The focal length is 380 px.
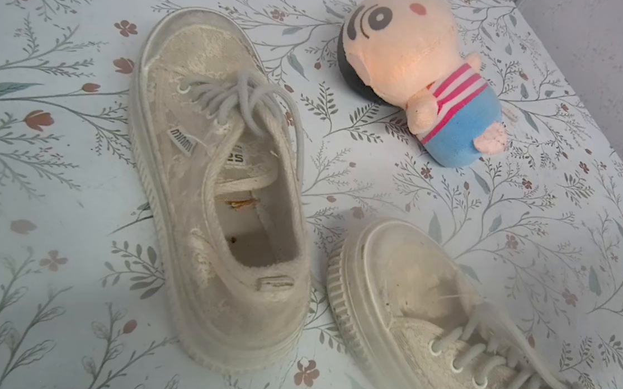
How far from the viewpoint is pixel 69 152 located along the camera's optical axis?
0.861 ft

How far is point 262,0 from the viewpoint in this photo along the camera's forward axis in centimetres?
41.0

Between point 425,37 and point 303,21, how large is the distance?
0.486 ft

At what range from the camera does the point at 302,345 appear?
23.3 centimetres

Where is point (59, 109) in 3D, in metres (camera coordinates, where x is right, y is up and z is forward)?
(-0.164, 0.050, 0.278)

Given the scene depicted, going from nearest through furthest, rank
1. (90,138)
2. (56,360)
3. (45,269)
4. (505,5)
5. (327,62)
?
(56,360)
(45,269)
(90,138)
(327,62)
(505,5)

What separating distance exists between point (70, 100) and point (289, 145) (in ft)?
0.546

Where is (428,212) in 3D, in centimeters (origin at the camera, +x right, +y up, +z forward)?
(10.5, -1.6, 32.6)

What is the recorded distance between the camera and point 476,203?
351mm

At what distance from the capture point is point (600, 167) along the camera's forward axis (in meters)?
0.461

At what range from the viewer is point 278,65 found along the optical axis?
1.202ft

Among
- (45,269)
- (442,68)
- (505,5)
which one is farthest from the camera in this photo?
(505,5)

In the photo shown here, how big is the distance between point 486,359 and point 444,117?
0.193m

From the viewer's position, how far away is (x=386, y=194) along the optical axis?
323 mm

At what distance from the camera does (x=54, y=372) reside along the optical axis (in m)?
0.196

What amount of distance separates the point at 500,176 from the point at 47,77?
39.2cm

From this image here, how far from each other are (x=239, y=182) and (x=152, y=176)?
6.6cm

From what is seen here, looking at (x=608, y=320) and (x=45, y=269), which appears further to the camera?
(x=608, y=320)

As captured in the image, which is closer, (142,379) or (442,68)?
(142,379)

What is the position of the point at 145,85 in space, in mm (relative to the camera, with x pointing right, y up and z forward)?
(-102, 62, 261)

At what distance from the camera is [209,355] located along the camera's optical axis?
196 millimetres

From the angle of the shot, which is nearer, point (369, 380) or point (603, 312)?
point (369, 380)

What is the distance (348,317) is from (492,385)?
9.2 cm
